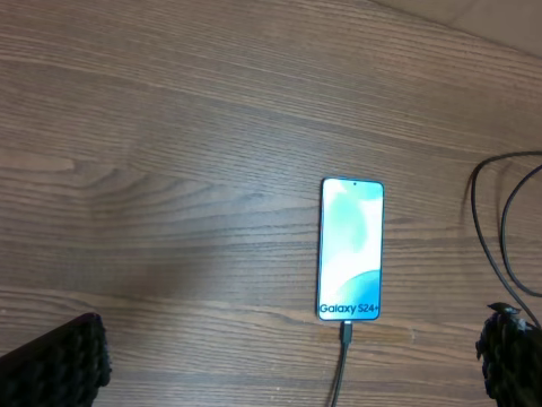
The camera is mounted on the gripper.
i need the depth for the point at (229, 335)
~38.1 centimetres
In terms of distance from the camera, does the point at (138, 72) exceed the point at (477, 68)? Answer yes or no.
No
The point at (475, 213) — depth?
~45.1 centimetres
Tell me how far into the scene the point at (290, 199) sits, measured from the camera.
~40.5 centimetres
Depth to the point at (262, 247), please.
~39.4 centimetres
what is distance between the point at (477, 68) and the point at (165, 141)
~41.0 centimetres
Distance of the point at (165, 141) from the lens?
~37.8 centimetres
